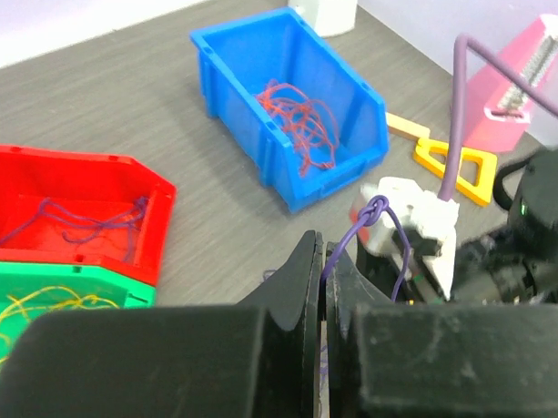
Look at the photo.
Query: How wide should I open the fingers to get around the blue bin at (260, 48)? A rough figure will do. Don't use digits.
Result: seventeen centimetres
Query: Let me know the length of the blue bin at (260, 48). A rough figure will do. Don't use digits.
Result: twenty-five centimetres
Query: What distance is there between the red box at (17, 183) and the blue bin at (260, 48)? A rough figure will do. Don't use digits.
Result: thirty-three centimetres
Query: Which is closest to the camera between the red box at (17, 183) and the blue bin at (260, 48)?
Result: the red box
